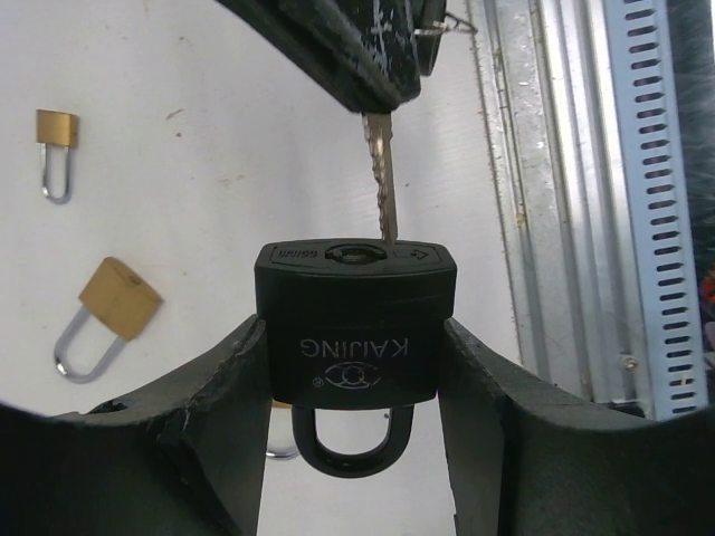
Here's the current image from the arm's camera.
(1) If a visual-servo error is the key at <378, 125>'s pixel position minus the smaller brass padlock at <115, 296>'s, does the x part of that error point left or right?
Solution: right
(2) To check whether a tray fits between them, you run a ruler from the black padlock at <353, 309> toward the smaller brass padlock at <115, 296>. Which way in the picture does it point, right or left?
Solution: left
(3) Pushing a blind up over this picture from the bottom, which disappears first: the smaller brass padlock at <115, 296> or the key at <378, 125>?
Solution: the smaller brass padlock
